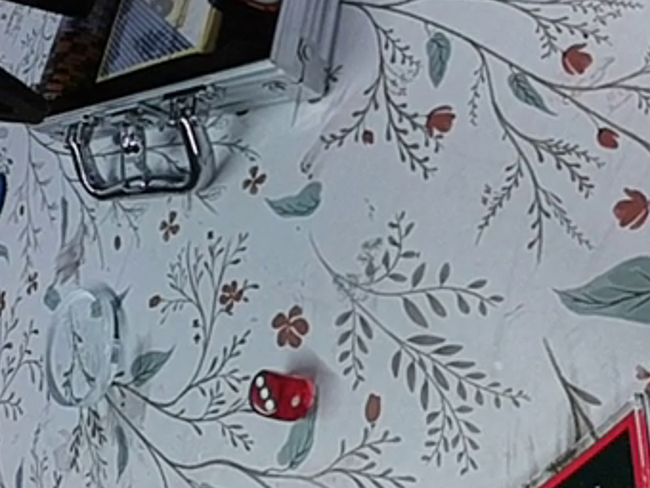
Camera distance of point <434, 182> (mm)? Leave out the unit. 222
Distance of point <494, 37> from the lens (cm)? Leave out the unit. 22
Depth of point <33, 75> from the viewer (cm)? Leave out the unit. 46
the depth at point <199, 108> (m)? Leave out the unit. 0.27
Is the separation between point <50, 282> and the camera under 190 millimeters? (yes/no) no
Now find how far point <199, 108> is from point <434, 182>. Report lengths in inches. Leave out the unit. 4
